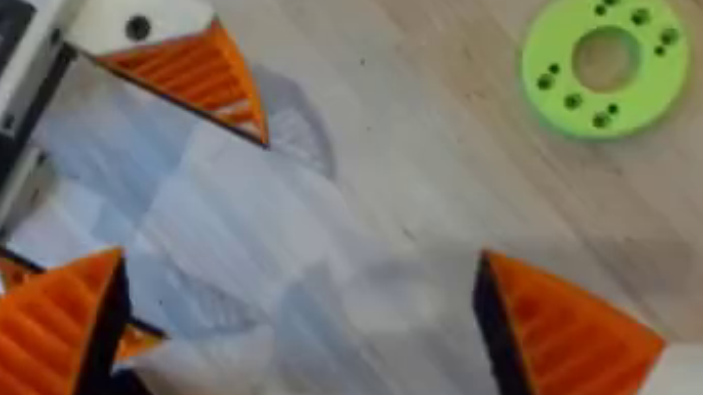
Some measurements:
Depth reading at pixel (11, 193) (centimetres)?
30.9 centimeters
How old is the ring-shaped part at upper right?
Can't tell its age from a photo.
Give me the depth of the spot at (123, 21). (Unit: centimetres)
30.2 centimeters
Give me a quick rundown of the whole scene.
Orange ribbed gripper fingers are in view over a pale, wood-look surface, with more orange, white and black hardware on the left. A green ring with a central hole and several smaller holes lies at the upper right. The image is a bit blurry, with pale and bluish patches and shadows across the surface.
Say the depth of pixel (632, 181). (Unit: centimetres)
45.6 centimeters
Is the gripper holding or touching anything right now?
Nothing visible between its fingers.
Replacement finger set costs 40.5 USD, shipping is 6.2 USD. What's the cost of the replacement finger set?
40.5 USD
